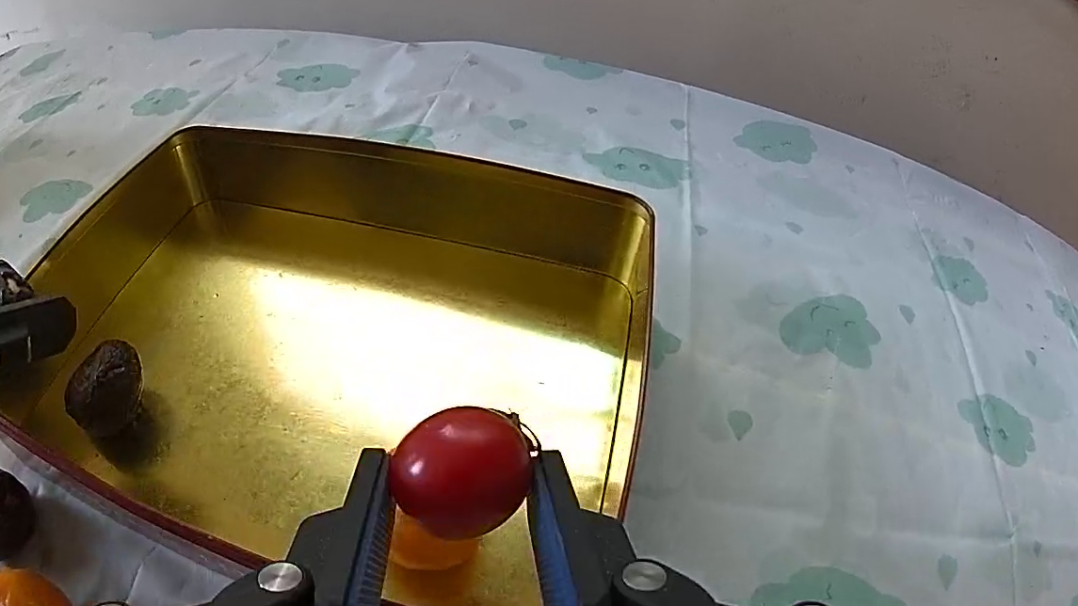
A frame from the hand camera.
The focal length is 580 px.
Is the red tomato near (460, 472) less than 1 centimeter in width? Format: JSON
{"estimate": false}
Would carrying the red tomato near (460, 472) to the gold tin tray near (309, 295) move it farther from the camera or closer to the camera? Format: JSON
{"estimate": "farther"}
To bring the gold tin tray near (309, 295) over to the red tomato near (460, 472), does the robot need to move it down or up in the image? Format: JSON
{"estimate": "down"}
